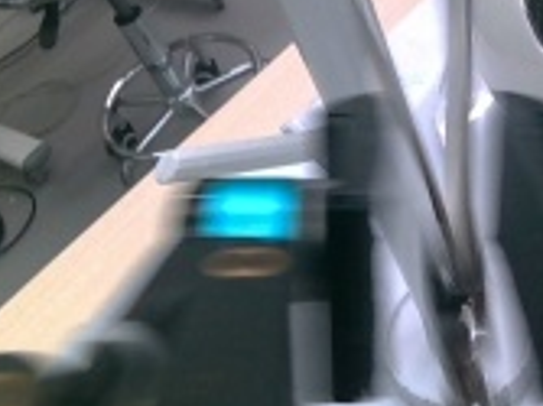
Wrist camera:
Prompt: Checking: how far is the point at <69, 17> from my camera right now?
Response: 191.8 cm

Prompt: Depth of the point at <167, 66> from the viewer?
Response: 125.9 cm

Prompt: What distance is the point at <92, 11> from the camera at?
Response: 190.1 cm

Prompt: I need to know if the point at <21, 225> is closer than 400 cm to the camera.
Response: yes

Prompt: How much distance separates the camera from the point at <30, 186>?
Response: 152.6 cm

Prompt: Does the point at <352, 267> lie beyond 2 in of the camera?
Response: yes

